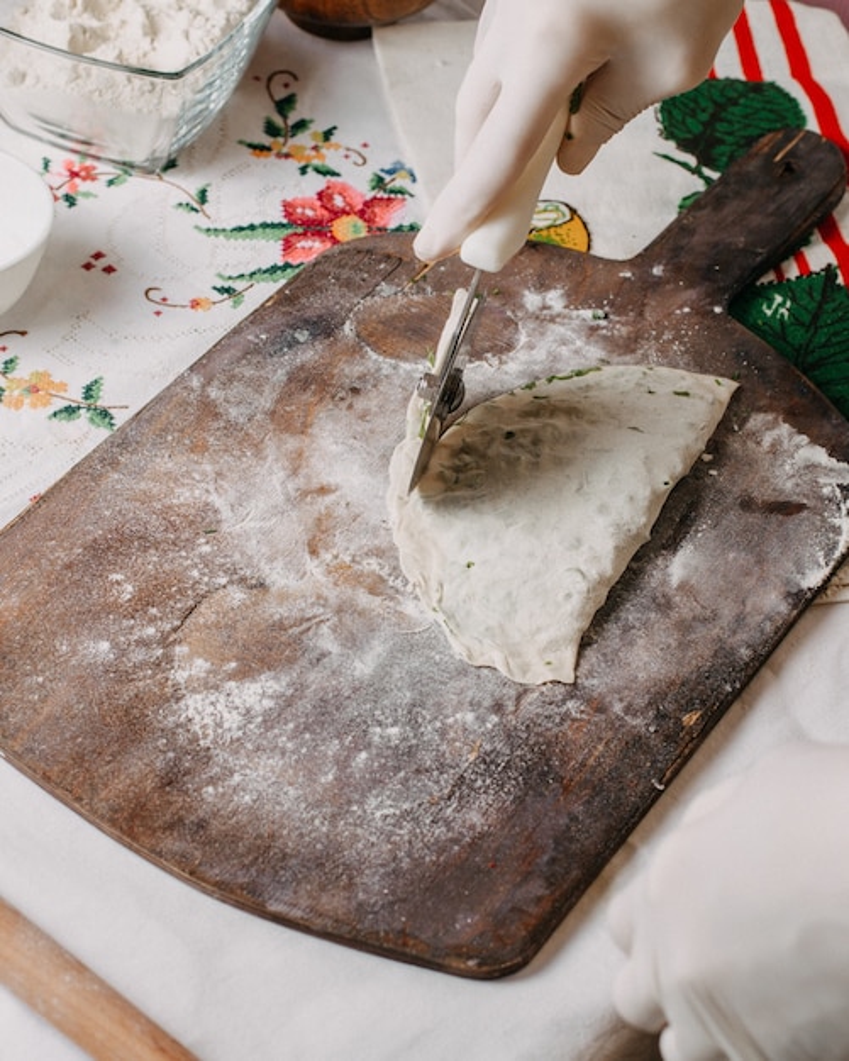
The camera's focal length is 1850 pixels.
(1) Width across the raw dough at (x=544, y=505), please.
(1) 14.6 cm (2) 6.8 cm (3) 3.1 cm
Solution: (1)
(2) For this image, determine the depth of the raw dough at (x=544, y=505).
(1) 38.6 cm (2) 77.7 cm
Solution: (2)
